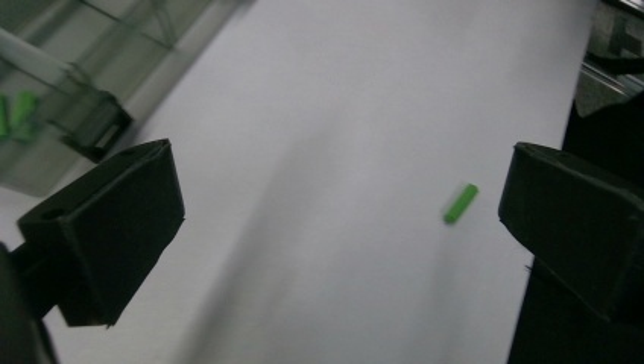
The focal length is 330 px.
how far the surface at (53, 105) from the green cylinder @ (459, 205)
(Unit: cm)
It's about 18.4 centimeters.
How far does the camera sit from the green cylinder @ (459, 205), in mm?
Roughly 174 millimeters from the viewpoint.
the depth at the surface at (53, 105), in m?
About 0.119 meters.
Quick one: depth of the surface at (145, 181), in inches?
Around 2.9 inches.
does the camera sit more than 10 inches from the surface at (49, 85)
no
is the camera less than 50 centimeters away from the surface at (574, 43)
yes
